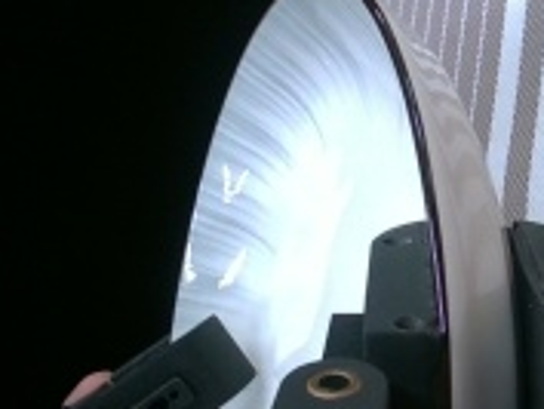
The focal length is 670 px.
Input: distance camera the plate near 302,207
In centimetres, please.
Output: 22.2 cm.
